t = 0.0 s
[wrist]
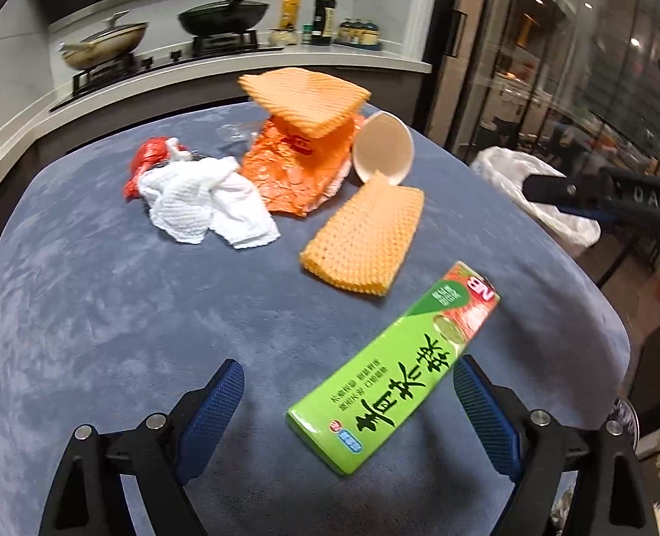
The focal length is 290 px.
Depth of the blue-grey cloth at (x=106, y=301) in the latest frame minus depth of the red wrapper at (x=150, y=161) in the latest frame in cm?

-8.7 centimetres

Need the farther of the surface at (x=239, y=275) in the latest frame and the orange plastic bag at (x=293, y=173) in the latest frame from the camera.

the orange plastic bag at (x=293, y=173) in the latest frame

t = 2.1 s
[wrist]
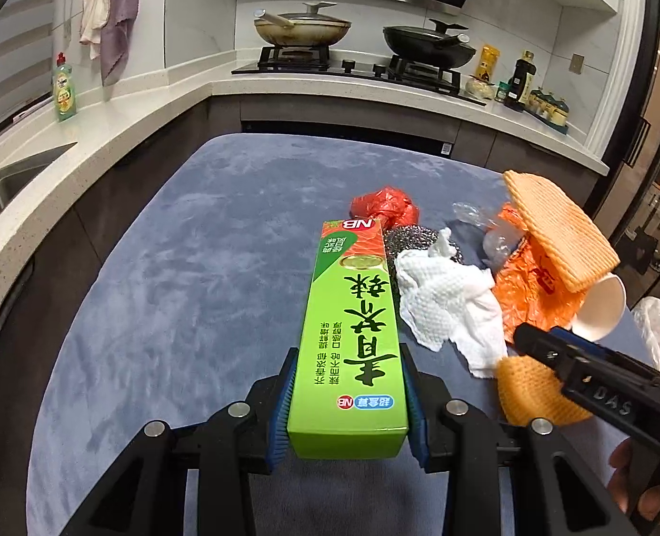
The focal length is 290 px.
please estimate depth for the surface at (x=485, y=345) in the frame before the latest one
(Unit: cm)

17.7 centimetres

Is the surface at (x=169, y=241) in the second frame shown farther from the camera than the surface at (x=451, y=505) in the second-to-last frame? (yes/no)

yes

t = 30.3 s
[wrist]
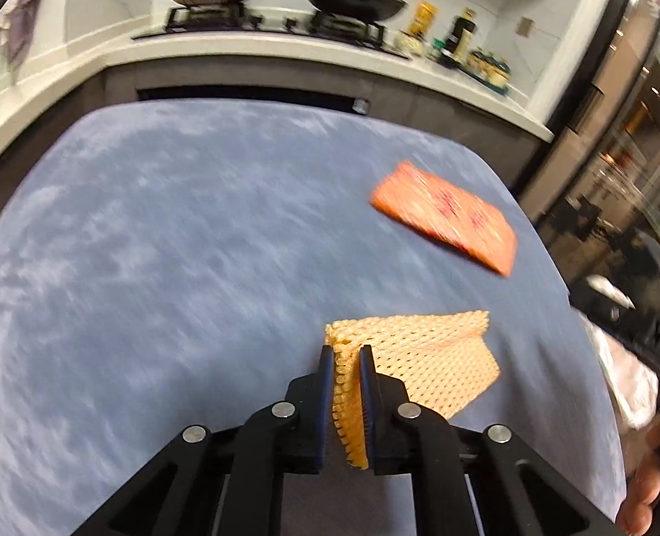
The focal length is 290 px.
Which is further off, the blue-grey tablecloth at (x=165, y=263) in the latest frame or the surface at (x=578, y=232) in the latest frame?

the surface at (x=578, y=232) in the latest frame

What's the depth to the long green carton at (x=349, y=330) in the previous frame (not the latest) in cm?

11.6 centimetres

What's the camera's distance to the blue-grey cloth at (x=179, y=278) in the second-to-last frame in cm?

23.3 centimetres

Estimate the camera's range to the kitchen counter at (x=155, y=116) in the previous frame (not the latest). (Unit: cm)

41.8 centimetres

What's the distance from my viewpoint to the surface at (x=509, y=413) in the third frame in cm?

16.8 centimetres

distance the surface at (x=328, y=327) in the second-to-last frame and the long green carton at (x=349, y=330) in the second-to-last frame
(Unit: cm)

0.9 centimetres

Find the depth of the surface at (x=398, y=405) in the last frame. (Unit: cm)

7.9 centimetres

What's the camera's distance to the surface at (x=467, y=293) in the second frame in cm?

20.7 centimetres

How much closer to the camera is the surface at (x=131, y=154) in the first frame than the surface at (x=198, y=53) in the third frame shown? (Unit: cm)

14.1 centimetres

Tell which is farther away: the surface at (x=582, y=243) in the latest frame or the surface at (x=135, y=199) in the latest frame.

the surface at (x=582, y=243) in the latest frame

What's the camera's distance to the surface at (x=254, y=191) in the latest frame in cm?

24.7 centimetres

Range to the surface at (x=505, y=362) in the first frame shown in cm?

16.8 centimetres

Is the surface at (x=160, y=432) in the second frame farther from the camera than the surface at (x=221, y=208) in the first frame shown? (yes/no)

no

